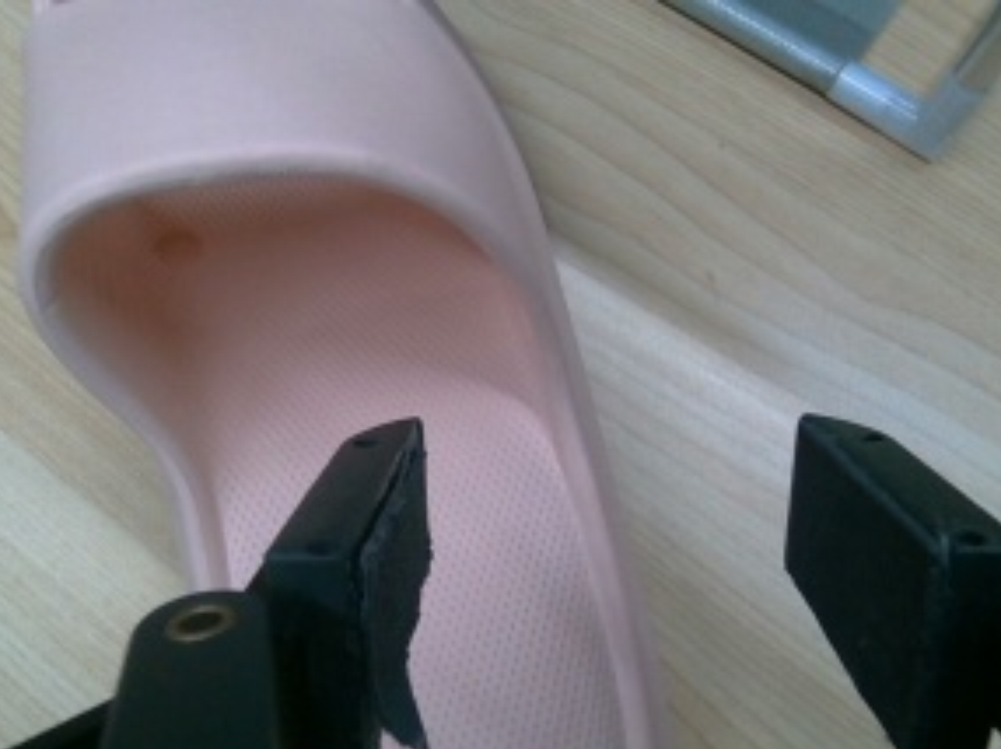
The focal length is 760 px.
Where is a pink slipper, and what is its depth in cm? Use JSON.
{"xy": [288, 267], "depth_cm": 17.9}
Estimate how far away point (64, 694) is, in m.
0.17
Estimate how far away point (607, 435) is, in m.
0.19
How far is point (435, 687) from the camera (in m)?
0.14
